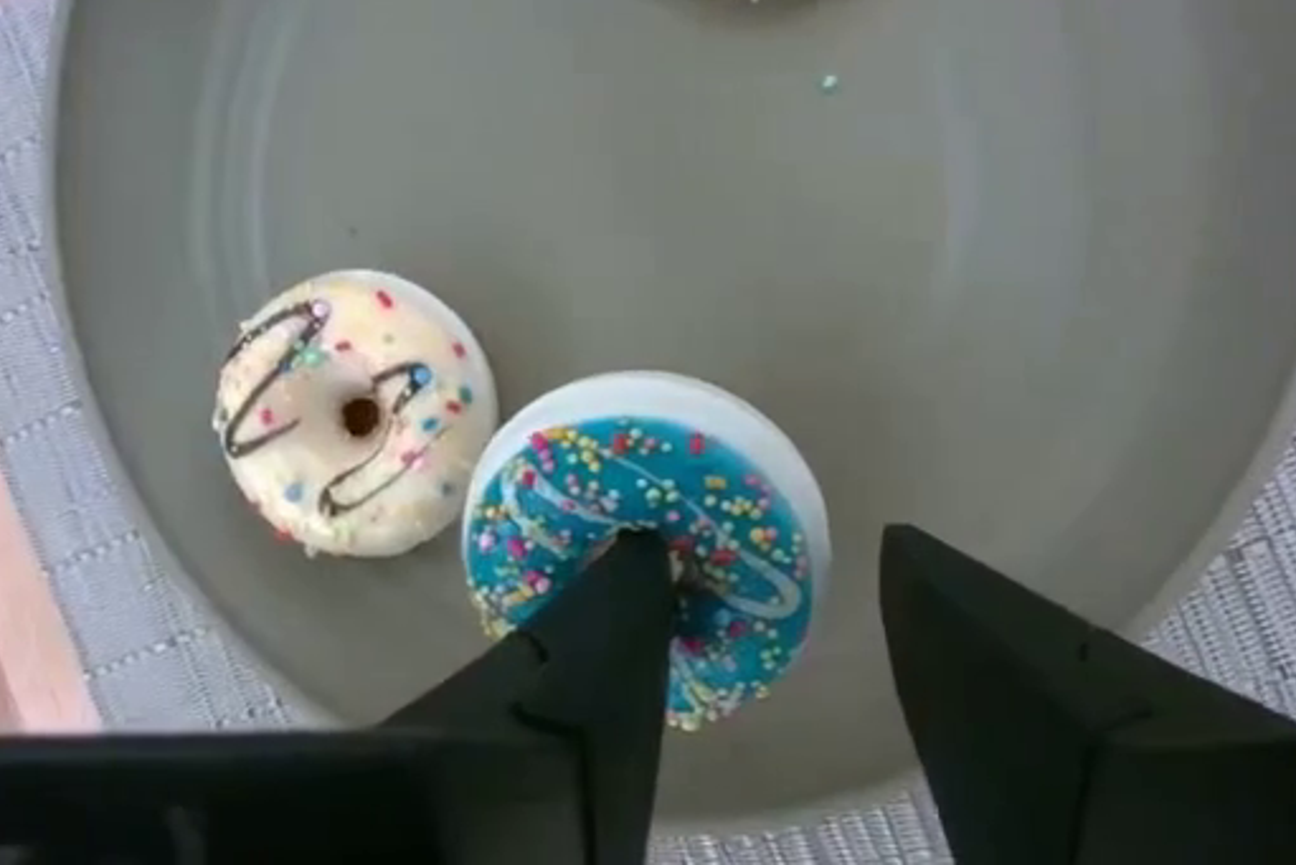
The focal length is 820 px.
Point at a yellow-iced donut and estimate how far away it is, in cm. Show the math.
Pixel: (353, 394)
Opposite edges: (299, 541), (405, 280)
Size in the image = √((405 - 299)² + (541 - 280)²) = 282 px
Actual size ≈ 4.8 cm
Distance from the camera = focal length · actual size / size in the image = 820 · 4.8 / 282 = 14.0 cm
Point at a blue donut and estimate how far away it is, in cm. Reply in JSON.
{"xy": [607, 475], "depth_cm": 9.6}
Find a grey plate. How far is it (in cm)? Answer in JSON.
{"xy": [990, 254], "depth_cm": 12.6}
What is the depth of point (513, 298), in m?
0.145
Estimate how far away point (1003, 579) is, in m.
0.087
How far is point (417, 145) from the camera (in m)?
0.147
